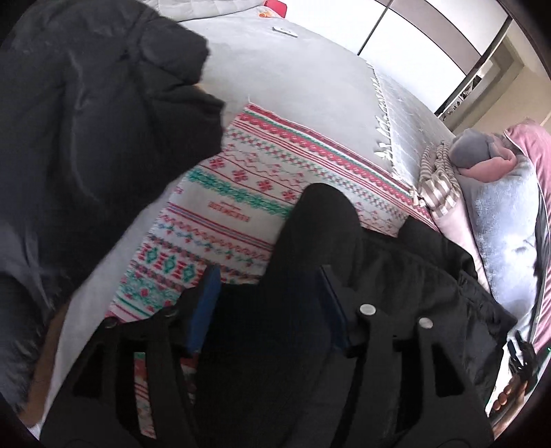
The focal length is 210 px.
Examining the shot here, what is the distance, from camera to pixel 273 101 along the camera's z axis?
0.293 m

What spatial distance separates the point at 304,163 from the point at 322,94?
21.6cm

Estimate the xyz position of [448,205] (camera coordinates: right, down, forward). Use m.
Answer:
(0.310, -0.022, 0.265)

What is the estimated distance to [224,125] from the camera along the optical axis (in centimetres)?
23.9

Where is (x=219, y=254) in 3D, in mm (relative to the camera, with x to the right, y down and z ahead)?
(-41, 30, 173)

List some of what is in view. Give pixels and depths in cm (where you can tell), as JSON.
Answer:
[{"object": "grey bed cover", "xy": [303, 69], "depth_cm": 40.0}, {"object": "black garment", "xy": [396, 275], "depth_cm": 19.4}, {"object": "dark padded coat", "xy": [86, 120]}, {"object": "striped cloth", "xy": [437, 175], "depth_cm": 29.6}]

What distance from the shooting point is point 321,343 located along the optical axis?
13.3cm

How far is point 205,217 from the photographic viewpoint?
7.17 inches

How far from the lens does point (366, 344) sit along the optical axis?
57 millimetres

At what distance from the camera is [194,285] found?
0.506 feet

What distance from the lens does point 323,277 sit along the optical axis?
107 millimetres

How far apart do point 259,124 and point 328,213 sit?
15.0 centimetres

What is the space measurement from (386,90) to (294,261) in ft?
2.455

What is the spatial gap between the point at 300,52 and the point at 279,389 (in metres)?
0.701

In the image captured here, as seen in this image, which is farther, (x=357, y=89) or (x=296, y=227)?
(x=357, y=89)

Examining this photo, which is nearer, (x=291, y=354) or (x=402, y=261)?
(x=291, y=354)

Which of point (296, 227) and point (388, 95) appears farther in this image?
point (388, 95)

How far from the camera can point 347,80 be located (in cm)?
45.7
